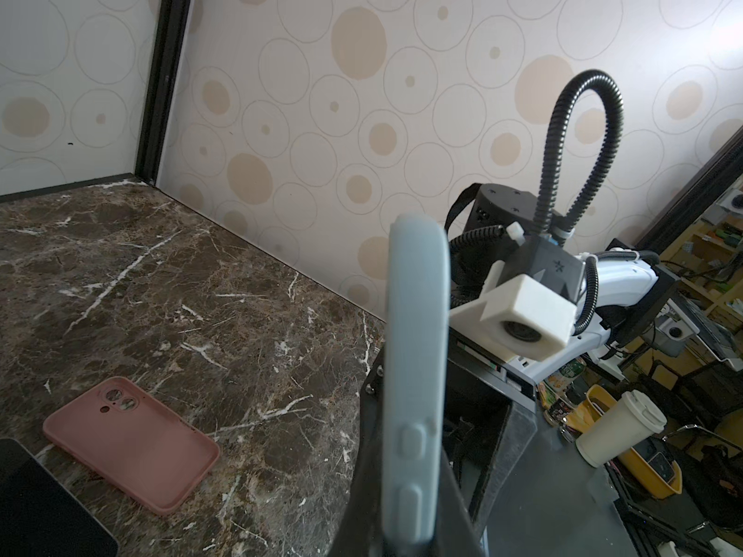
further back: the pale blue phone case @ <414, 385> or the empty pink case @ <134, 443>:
The empty pink case
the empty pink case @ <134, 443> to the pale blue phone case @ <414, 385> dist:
16 inches
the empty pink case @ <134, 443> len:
6 inches
